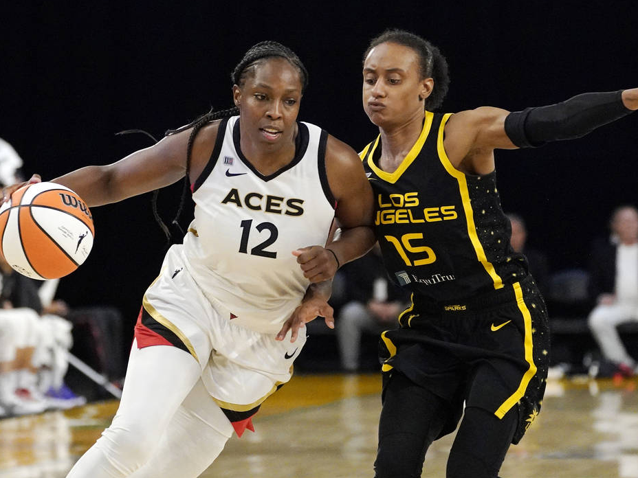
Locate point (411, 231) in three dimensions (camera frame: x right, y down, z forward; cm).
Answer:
(29, -2, 714)

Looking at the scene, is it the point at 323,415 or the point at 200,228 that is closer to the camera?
the point at 200,228

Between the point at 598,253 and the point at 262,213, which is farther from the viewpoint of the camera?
the point at 598,253

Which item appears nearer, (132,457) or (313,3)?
(132,457)

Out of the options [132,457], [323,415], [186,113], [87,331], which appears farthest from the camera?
[186,113]

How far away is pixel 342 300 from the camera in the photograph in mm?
23013

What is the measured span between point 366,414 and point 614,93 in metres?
9.76

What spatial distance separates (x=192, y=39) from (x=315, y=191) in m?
16.8

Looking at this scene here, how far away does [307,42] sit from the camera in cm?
2419

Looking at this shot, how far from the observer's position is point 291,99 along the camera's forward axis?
23.2 feet

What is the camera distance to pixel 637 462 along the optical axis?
464 inches

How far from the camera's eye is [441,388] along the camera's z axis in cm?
714

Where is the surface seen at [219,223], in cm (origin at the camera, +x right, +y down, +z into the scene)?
(-31, -5, 710)

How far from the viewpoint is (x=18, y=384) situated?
17.1 metres

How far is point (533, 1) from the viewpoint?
23.9m

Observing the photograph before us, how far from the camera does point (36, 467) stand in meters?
12.0

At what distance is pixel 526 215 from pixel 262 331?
17156 mm

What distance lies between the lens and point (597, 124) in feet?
22.3

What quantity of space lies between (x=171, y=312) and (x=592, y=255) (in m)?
14.5

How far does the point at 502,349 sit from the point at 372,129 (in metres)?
16.7

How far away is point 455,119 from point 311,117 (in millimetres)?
16370

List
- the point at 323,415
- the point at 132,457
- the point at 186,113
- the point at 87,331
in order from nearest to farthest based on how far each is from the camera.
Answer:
1. the point at 132,457
2. the point at 323,415
3. the point at 87,331
4. the point at 186,113

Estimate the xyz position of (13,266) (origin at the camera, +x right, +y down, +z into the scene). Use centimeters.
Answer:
(-96, 9, 721)
